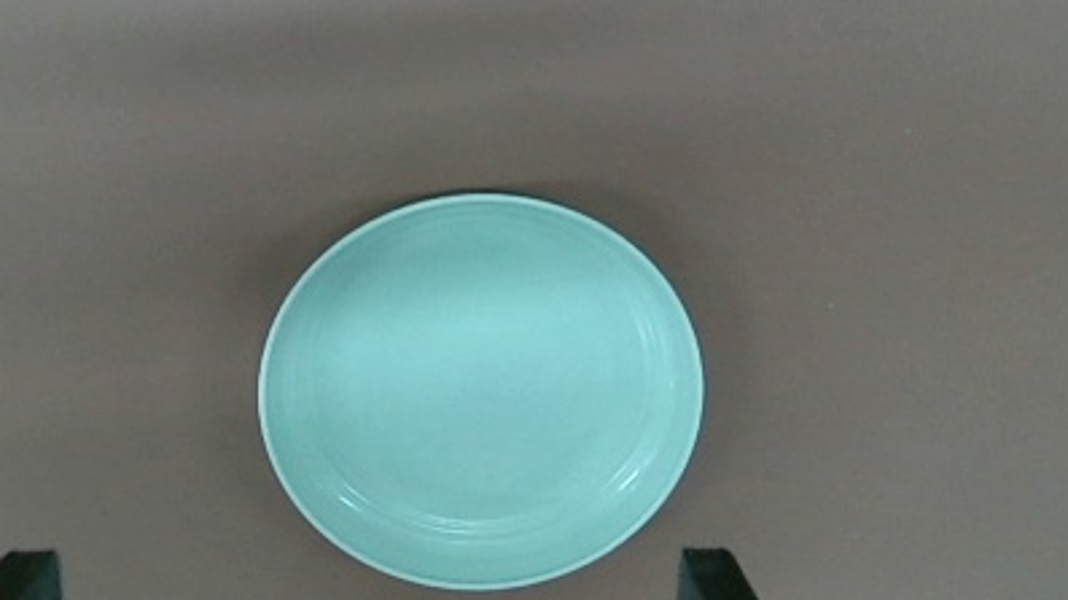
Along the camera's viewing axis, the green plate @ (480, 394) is 19.1 in out.
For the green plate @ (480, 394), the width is 7.7 in.
